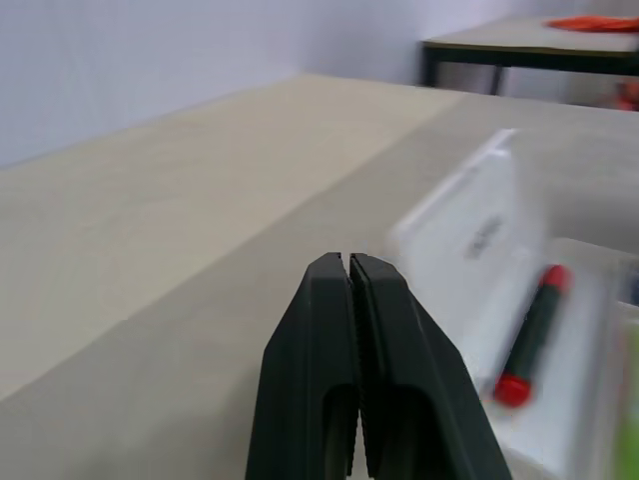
1. Which is the more distant of the point at column 464, row 221 and the point at column 351, row 269?
The point at column 464, row 221 is more distant.
2. How long would a straight line from the point at column 464, row 221 to the point at column 320, row 192 be?
About 24.4cm.
3. Guess how far the point at column 320, row 192 is from the lens.
It's 42.7cm away.
4. From the camera's point of view, is the point at column 522, row 255 or the point at column 473, row 188 farther away?
The point at column 522, row 255, by depth.
5. How far is the point at column 351, row 269 to the point at column 473, row 188?
That's roughly 14.3cm.
6. Does the point at column 499, row 240 sit beyond the 50cm mark from the camera? Yes or no?
no
